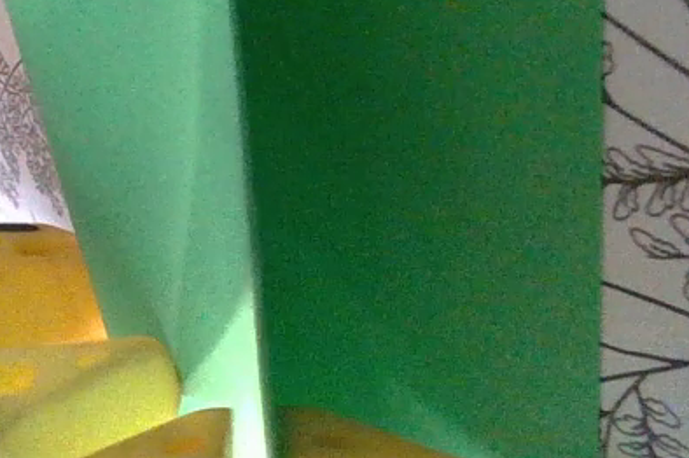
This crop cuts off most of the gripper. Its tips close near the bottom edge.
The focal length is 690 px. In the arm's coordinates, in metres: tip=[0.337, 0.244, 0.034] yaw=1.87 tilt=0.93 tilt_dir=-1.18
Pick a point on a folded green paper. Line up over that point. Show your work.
Folded green paper: pixel (401, 23)
Spot straight below the gripper: (313, 402)
Error right in the picture: about 0.004 m
Error up in the picture: about 0.055 m
Picture right, in the arm's axes = (cos(yaw), sin(yaw)) = (cos(1.87), sin(1.87)) = (-0.295, 0.956)
Picture up, in the arm's axes = (-sin(yaw), cos(yaw)) = (-0.956, -0.295)
Move = error right * picture right + error up * picture up = 0.004 * (-0.295, 0.956) + 0.055 * (-0.956, -0.295) = (-0.054, -0.012) m
New position = tip + move = (0.337, 0.244) + (-0.054, -0.012) = (0.283, 0.232) m
Length of the move = sqrt((-0.054)^2 + (-0.012)^2) = 0.055 m
Lined up already (within 0.02 m)? 0.055 >= 0.02, so no
